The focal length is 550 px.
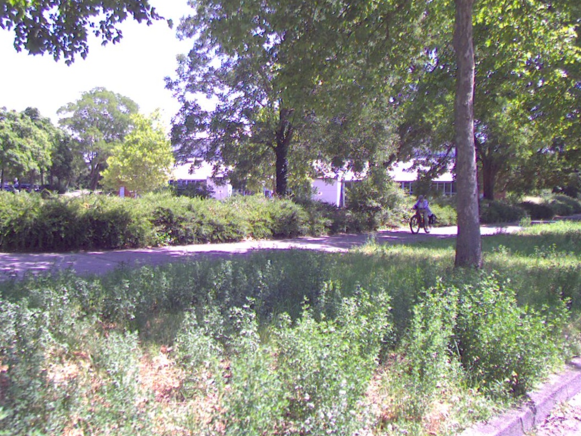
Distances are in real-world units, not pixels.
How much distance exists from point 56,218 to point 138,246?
2338 mm

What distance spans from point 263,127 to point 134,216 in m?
8.94

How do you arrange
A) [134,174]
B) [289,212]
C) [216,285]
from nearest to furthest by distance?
[216,285] < [289,212] < [134,174]

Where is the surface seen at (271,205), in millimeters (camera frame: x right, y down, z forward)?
(-643, -405, 18516)

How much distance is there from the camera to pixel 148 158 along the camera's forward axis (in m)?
45.9

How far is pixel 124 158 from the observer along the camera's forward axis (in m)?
48.4

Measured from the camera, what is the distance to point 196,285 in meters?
6.74

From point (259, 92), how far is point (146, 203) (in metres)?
9.46

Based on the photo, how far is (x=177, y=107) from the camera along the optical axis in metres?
25.4

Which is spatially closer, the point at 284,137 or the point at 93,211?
the point at 93,211

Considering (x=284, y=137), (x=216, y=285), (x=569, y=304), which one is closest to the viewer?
(x=216, y=285)

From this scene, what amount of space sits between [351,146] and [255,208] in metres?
5.35

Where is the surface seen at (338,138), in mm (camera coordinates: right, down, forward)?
(1691, -2810, 20827)

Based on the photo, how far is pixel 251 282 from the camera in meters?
6.16

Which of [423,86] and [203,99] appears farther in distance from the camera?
[203,99]

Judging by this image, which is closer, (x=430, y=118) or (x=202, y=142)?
(x=202, y=142)

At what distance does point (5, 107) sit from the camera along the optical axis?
61561mm

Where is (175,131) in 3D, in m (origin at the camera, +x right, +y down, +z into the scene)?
(-5.10, -3.71, 23.79)

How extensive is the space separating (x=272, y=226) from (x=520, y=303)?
10.8m

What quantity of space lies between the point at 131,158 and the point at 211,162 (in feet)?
69.9

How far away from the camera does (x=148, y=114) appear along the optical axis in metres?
48.7

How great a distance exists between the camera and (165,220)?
14.8 metres

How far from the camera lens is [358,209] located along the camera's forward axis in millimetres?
25624
